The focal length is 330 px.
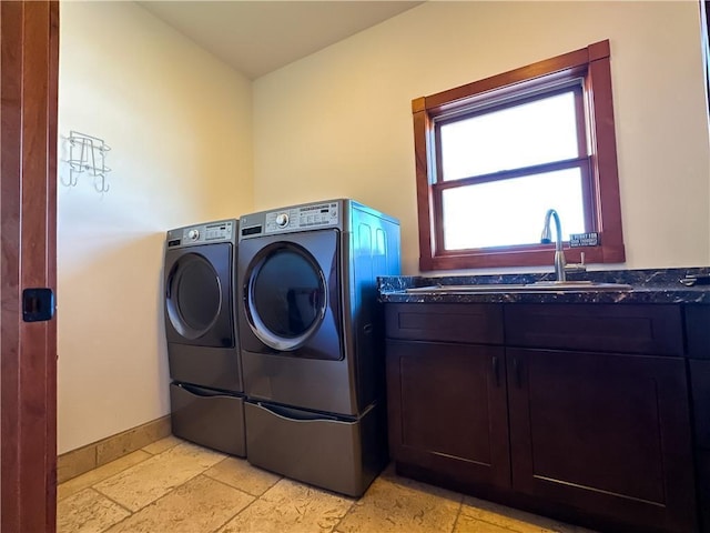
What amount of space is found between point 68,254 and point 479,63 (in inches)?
99.2

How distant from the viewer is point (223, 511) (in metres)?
1.39

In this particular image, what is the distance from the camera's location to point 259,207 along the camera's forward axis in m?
2.86

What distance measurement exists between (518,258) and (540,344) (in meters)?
0.74

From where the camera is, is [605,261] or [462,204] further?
[462,204]

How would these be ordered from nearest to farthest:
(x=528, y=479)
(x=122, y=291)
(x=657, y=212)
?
(x=528, y=479)
(x=657, y=212)
(x=122, y=291)

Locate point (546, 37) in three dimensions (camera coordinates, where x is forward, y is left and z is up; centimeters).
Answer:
(184, -105, 126)

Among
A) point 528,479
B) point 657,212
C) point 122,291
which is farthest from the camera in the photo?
point 122,291

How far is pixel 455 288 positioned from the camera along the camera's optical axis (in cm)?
178

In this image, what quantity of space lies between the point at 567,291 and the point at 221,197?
7.72 ft

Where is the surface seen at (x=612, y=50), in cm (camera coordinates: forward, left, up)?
(168, -129, 108)

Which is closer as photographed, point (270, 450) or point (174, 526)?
point (174, 526)

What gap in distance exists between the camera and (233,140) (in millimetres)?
2730

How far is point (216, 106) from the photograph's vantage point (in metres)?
2.60

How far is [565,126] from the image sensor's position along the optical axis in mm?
1876

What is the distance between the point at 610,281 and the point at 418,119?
1.43 metres

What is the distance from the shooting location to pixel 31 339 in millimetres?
620

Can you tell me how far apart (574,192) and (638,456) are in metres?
1.29

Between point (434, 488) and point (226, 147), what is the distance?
8.68ft

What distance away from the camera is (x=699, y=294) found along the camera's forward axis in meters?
1.01

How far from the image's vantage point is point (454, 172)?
2197mm

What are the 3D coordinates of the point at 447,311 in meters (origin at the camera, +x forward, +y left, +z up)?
(1.42, -0.39, -0.19)

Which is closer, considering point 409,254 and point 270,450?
point 270,450
